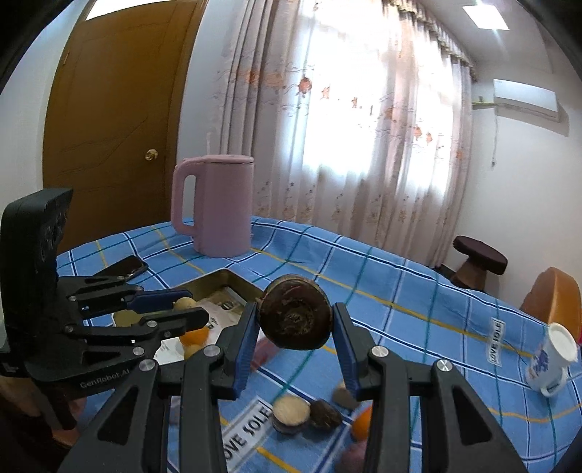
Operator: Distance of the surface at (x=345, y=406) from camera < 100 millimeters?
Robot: No
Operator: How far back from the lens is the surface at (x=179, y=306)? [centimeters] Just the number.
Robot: 16
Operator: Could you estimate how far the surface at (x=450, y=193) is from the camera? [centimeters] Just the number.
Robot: 175
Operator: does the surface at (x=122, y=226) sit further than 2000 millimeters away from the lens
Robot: No
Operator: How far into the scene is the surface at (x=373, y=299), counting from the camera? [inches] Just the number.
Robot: 15
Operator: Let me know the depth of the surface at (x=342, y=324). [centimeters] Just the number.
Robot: 10
